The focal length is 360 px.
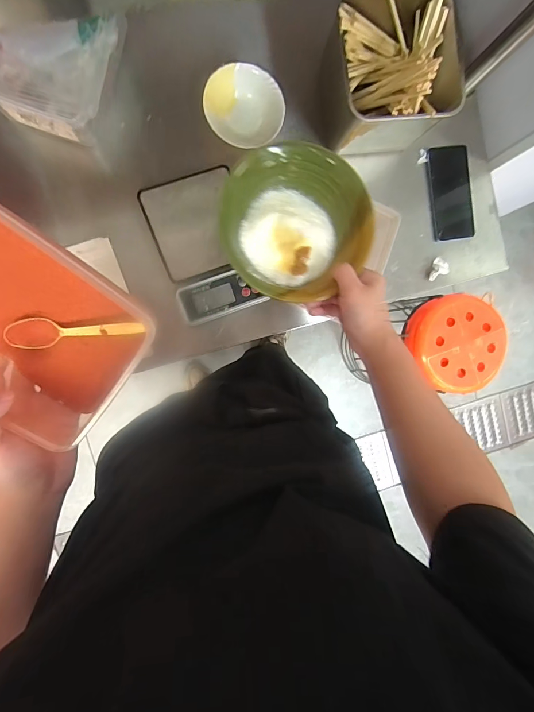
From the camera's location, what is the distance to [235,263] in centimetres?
45.3

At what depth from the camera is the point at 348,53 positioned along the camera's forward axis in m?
0.50

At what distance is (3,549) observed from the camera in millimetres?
309

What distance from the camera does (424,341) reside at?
3.345ft

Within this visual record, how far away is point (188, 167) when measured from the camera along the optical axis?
60.6 cm

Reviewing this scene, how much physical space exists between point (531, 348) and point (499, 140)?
132.7cm

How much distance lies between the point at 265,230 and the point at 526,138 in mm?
496

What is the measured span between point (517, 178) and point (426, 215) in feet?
3.24

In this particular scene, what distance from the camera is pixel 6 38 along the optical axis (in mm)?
479

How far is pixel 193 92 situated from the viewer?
58.6 centimetres

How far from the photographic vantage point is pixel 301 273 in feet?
1.58

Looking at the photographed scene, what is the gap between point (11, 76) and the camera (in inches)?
19.91

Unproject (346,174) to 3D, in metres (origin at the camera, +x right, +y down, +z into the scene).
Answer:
(0.103, -0.234, 0.463)

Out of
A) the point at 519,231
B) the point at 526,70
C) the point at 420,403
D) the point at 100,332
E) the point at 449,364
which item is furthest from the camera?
the point at 519,231

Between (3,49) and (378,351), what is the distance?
0.64 meters

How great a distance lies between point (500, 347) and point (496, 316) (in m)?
0.09

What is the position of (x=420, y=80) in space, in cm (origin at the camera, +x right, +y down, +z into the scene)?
(20.8, -37.5, 48.6)

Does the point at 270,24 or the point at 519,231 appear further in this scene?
the point at 519,231

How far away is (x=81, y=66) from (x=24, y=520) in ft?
1.84

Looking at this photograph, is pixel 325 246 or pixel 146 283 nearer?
pixel 325 246

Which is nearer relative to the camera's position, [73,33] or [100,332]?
[100,332]

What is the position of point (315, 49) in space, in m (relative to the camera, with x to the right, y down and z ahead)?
(0.078, -0.496, 0.578)

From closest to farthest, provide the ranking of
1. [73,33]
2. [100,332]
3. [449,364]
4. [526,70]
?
[100,332]
[73,33]
[526,70]
[449,364]
